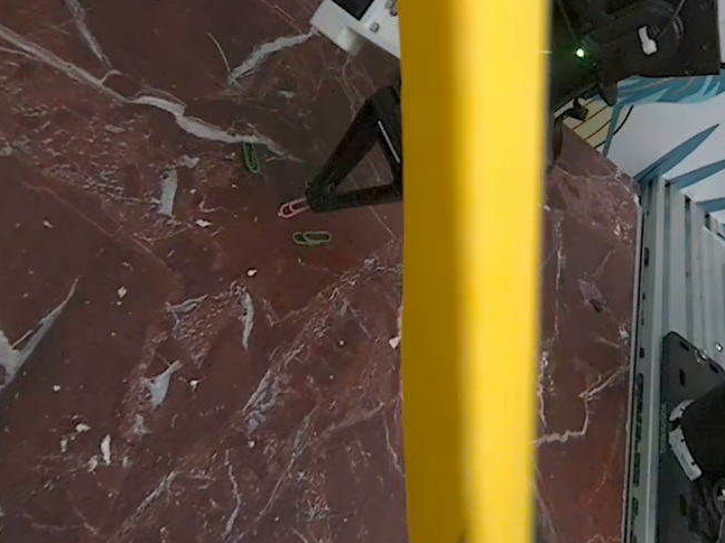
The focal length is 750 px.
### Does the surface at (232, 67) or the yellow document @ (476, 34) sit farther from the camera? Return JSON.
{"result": "surface at (232, 67)"}

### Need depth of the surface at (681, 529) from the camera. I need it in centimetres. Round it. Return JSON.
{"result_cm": 54}

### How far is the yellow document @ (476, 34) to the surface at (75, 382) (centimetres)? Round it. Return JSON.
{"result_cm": 38}

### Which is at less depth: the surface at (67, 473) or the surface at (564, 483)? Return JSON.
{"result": "surface at (67, 473)"}

